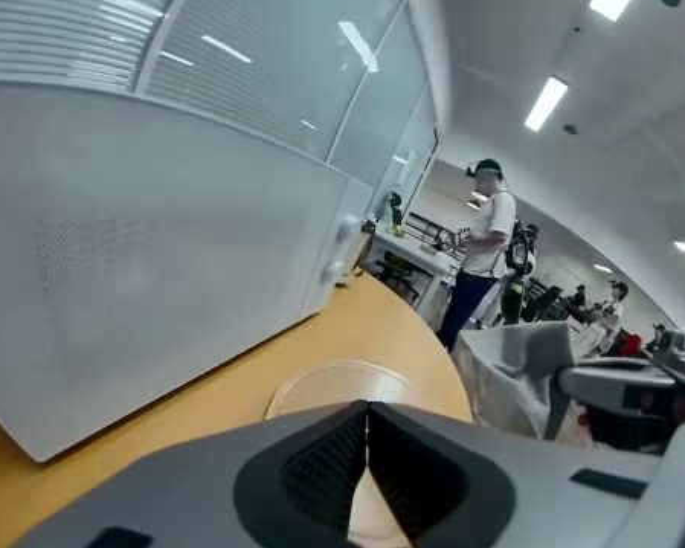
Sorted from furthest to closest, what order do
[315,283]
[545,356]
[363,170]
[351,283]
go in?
[363,170]
[351,283]
[315,283]
[545,356]

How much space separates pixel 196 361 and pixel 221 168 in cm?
18.5

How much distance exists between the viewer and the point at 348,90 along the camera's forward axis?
1204 mm

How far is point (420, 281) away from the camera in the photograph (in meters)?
2.90

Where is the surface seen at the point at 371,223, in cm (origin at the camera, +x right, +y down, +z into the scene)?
(7.0, -12.4, 55.6)

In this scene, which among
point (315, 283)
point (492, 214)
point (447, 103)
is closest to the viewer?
point (315, 283)

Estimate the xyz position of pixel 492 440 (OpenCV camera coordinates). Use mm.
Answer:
(47, 52, 53)

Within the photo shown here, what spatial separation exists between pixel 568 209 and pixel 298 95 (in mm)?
4726

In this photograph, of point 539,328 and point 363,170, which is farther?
point 363,170

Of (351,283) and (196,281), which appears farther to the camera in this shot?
(351,283)

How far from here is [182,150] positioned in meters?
0.12

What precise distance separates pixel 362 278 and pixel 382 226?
1.44m

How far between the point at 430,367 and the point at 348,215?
0.34 metres

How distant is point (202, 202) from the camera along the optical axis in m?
0.14

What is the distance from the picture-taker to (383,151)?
203.6 cm

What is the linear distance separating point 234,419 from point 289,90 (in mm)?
1208

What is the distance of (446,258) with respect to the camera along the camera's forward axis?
199.9 cm

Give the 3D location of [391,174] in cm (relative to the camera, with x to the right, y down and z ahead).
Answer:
(54.5, -114.8, 251.7)

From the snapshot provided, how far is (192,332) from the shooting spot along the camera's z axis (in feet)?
0.62

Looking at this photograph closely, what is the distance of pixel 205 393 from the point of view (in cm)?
22.3

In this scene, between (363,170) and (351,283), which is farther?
(363,170)

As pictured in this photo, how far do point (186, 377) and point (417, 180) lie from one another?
4.05 m

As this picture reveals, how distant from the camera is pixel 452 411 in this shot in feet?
1.08
